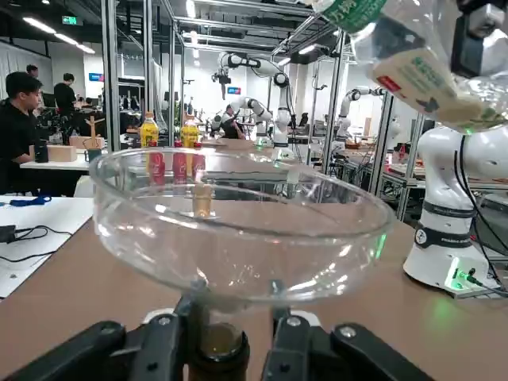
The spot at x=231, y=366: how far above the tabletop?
28.2 cm
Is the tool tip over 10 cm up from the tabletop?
yes
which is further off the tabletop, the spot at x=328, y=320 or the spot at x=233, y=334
the spot at x=233, y=334
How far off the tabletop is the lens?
39.0 cm
